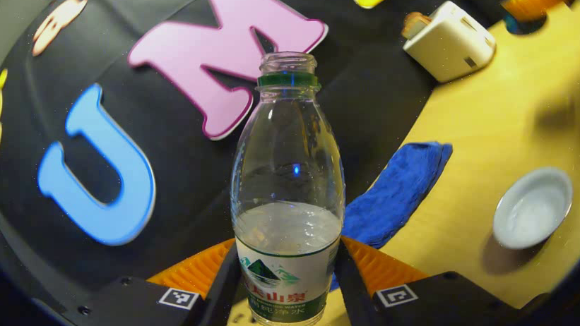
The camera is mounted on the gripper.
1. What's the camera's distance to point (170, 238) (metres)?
0.380 metres
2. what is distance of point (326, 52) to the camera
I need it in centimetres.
40.6 centimetres
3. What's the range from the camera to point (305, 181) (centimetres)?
9.6 centimetres
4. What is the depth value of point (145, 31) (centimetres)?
32.1 centimetres
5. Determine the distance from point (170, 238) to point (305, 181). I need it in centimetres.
40.5 centimetres
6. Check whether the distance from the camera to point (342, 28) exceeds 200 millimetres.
yes
